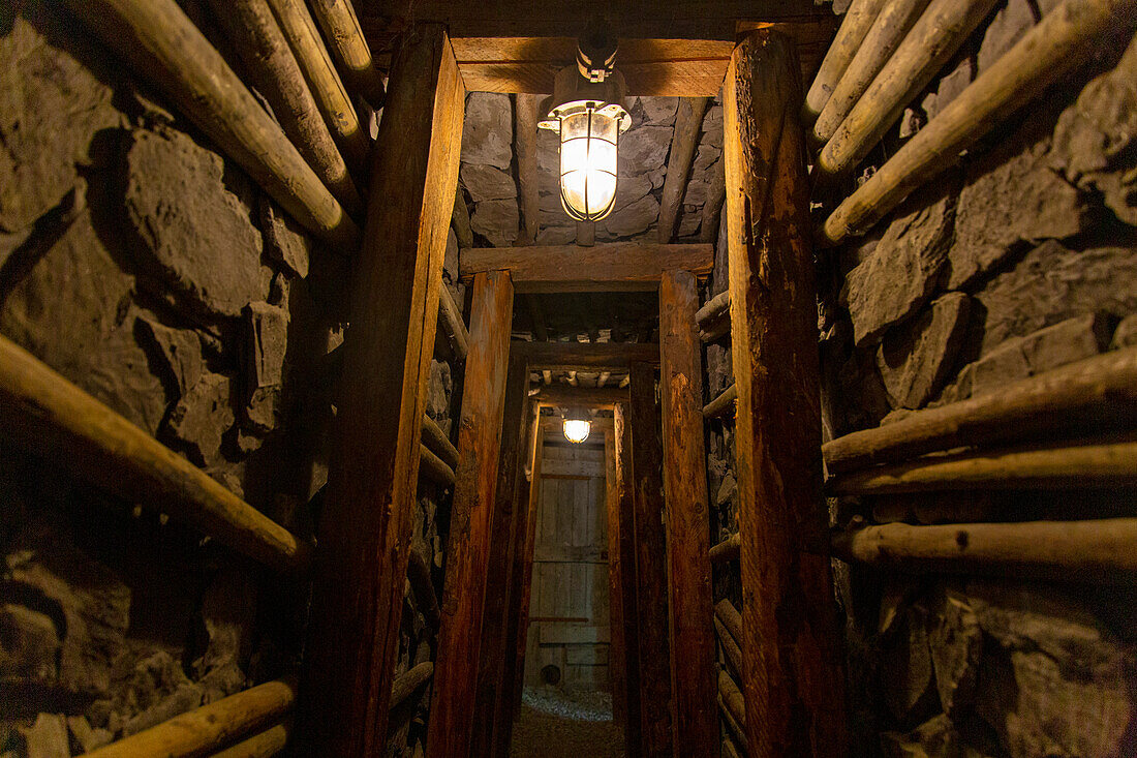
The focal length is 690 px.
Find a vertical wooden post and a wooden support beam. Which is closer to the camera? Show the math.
Vertical wooden post: at (470, 517), depth ≈ 237.2 cm
Wooden support beam: at (780, 412), depth ≈ 132.9 cm
Compare the depths: 132.9 < 237.2
Closer: wooden support beam
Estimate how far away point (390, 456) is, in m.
1.28
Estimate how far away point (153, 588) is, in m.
0.95
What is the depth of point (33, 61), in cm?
82.7
